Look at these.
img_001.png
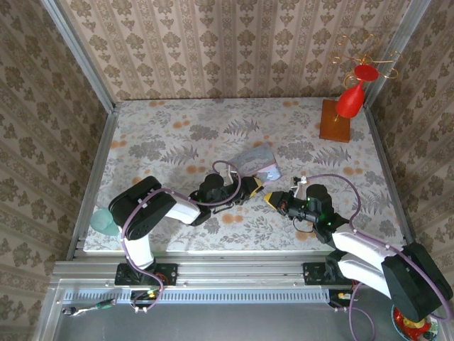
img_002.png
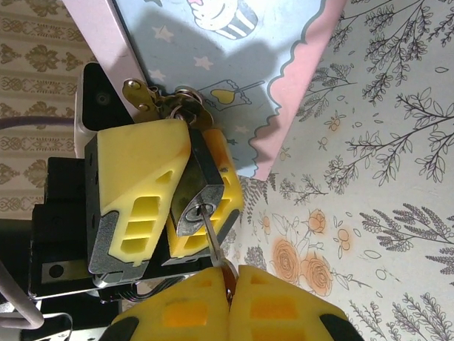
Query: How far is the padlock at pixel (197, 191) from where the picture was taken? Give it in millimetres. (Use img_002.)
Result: 96
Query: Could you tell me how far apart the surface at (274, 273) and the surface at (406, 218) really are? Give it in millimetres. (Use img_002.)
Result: 143
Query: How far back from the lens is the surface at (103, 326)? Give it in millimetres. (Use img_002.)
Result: 230
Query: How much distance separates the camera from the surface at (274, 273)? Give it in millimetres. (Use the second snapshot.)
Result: 262
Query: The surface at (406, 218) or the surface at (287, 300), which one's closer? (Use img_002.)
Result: surface at (287, 300)
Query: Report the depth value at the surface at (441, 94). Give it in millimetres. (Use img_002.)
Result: 130
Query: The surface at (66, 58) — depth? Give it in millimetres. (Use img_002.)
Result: 721
